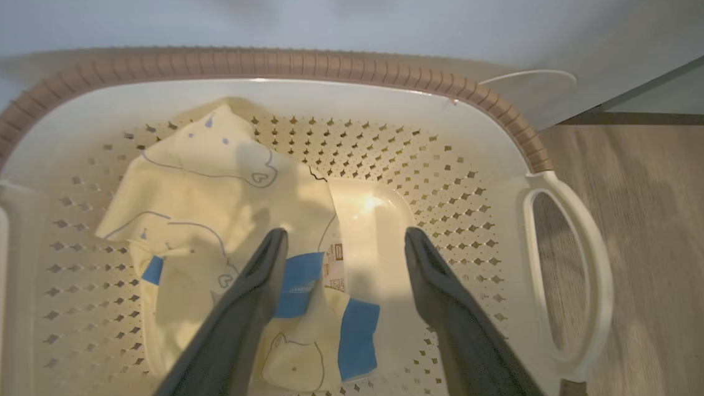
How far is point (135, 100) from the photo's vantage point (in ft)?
0.547

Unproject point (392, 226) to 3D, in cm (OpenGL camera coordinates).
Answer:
(3.5, -2.6, -27.4)

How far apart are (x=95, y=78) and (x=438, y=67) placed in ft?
0.681

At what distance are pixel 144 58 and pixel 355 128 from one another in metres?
0.134

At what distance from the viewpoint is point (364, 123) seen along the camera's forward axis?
21.7cm

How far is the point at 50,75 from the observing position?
150 mm

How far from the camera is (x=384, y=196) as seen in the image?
27.9 cm

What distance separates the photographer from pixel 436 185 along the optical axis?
215 mm

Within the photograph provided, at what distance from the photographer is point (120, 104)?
166 mm

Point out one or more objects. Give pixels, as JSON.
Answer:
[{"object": "clothes", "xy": [200, 204]}]

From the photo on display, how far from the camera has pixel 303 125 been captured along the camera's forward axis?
0.719 ft

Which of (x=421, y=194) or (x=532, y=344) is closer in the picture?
(x=532, y=344)

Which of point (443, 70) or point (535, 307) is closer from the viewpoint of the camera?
point (535, 307)

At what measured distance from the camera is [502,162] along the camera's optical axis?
171 millimetres

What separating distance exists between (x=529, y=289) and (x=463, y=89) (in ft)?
0.369

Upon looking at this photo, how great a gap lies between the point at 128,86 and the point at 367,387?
254mm

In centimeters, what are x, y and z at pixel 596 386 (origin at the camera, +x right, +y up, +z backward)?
(31.6, -24.5, -38.6)
